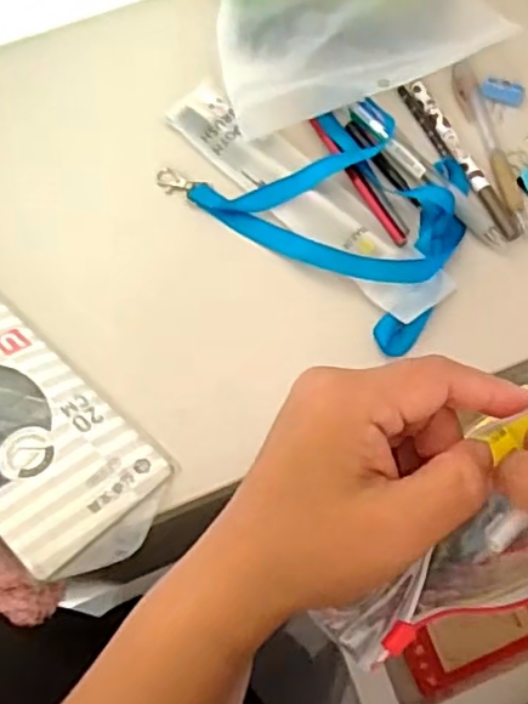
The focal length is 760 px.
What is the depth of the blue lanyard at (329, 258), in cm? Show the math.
Edge pixels: (164, 171), (407, 353)
True size ≈ 18.1 cm
Size in the image = √((407 − 164)² + (353 − 171)²) = 304 px
Depth = focal length × true size / size in the image = 760 × 18.1 / 304 = 45.3 cm
